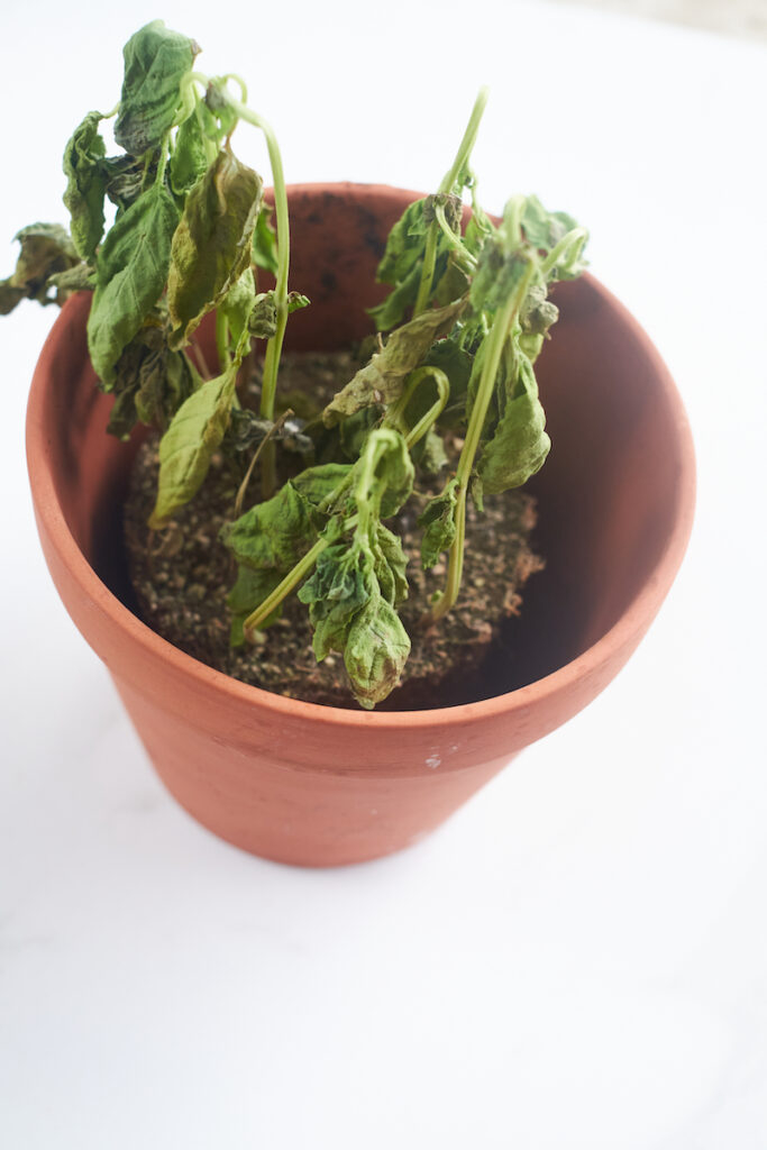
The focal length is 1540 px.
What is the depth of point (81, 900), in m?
0.442
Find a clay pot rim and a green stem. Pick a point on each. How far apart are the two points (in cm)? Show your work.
Clay pot rim: pixel (363, 717), depth ≈ 32.4 cm
Green stem: pixel (279, 289), depth ≈ 33.3 cm
Difference in the image plane ≈ 9.4 cm
Depth difference = 33.3 - 32.4 = 0.9 cm
Distance = sqrt(difference in the image plane^2 + depth difference^2) = sqrt(9.4^2 + 0.9^2) = 9.4 cm
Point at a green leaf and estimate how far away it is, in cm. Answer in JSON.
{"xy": [129, 277], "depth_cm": 32.8}
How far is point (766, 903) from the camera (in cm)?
47.1
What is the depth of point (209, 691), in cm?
32.6
